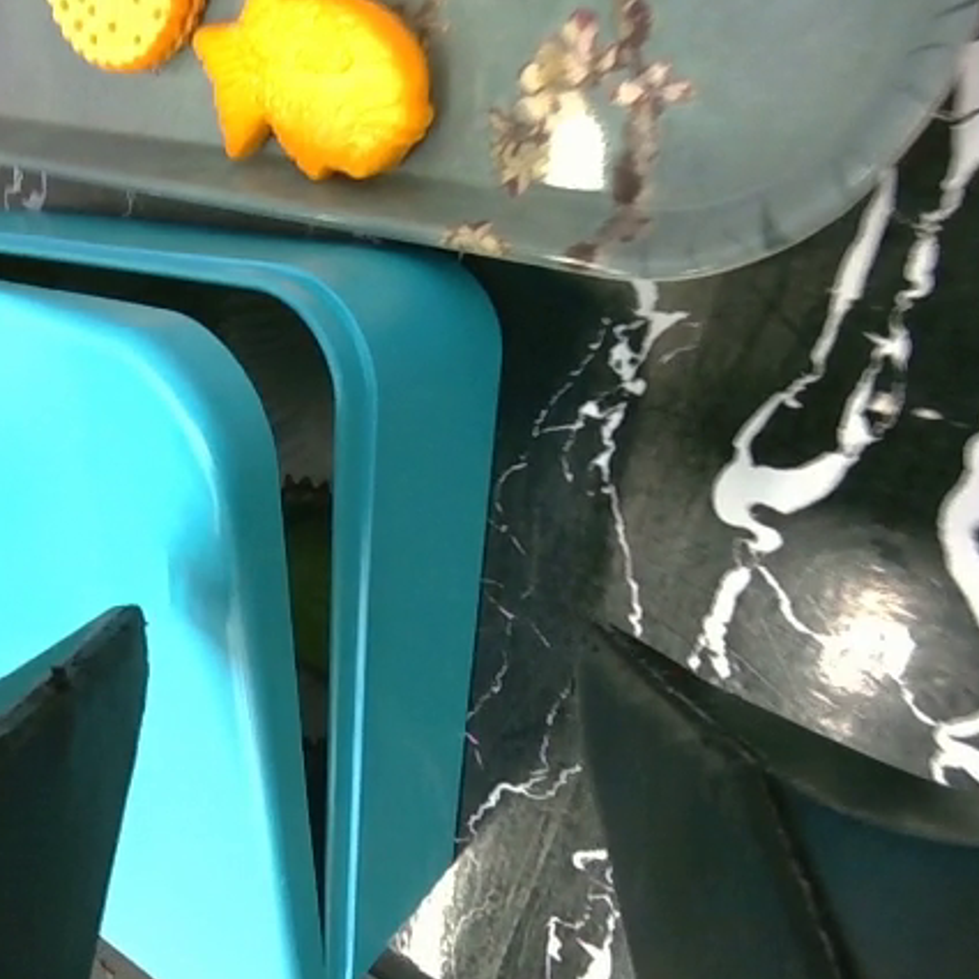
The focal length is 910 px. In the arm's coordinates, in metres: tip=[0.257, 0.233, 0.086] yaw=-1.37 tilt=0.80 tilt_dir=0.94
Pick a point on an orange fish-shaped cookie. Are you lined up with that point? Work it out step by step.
Orange fish-shaped cookie: pixel (321, 67)
Going straight down, the gripper lands at: (542, 523)
Error right in the picture ≈ -0.040 m
Error up in the picture ≈ 0.096 m
Picture right, in the arm's axes = (cos(yaw), sin(yaw)) = (cos(-1.37), sin(-1.37)) = (0.199, -0.980)
Picture up, in the arm's axes = (-sin(yaw), cos(yaw)) = (0.980, 0.199)
Move = error right * picture right + error up * picture up = -0.040 * (0.199, -0.980) + 0.096 * (0.980, 0.199) = (0.086, 0.058) m
New position = tip + move = (0.257, 0.233) + (0.086, 0.058) = (0.343, 0.291) m
Length of the move = sqrt(0.086^2 + 0.058^2) = 0.104 m
Lined up (within 0.02 m)? 0.104 >= 0.02, so no
